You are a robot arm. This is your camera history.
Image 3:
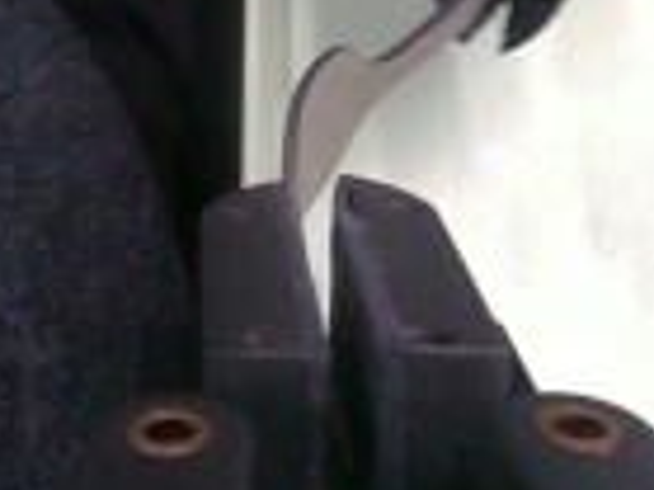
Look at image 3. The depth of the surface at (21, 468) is 18 cm.
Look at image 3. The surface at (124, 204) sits 25 cm from the camera.
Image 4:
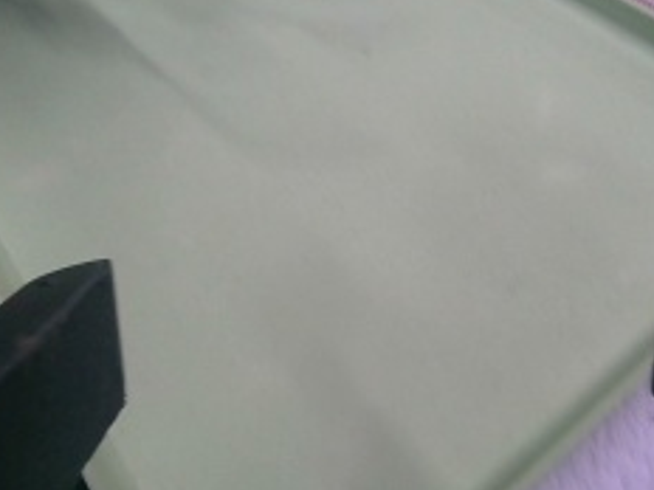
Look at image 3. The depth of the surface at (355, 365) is 9 cm.
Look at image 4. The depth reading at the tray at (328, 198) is 23 cm.
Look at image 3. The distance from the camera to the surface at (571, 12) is 24 cm.
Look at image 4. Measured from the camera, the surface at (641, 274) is 20 cm away.
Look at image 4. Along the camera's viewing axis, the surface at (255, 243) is 22 cm out.
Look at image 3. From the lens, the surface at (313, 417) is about 8 cm away.
